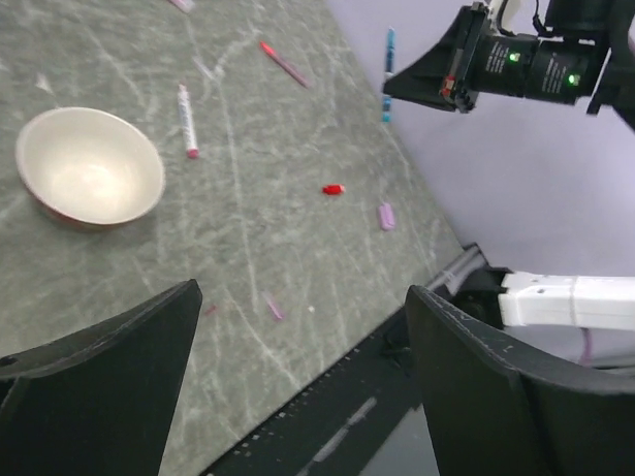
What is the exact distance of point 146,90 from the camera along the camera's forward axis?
0.491m

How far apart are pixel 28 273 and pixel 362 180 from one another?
0.495 metres

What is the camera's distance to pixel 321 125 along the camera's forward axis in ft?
2.236

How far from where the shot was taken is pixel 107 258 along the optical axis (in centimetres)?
38.9

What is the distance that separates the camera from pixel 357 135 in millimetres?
736

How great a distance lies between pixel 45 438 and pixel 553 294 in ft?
1.746

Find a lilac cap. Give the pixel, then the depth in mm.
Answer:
[386,215], 677 mm

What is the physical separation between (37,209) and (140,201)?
9.0 centimetres

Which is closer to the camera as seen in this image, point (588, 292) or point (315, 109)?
point (588, 292)

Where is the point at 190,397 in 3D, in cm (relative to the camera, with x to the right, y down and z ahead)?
(-12.3, 15.4, 38.7)

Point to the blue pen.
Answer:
[388, 66]

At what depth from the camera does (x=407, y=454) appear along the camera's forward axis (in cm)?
52.0

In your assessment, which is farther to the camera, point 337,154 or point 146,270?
point 337,154

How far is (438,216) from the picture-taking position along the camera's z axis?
2.640ft

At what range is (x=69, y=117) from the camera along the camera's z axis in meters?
0.360

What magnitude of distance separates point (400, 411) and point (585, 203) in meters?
0.490

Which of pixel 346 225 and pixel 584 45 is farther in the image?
pixel 346 225

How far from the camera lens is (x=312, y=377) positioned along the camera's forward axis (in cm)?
48.1

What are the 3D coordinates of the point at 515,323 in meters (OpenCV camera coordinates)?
(0.254, 0.110, 0.512)
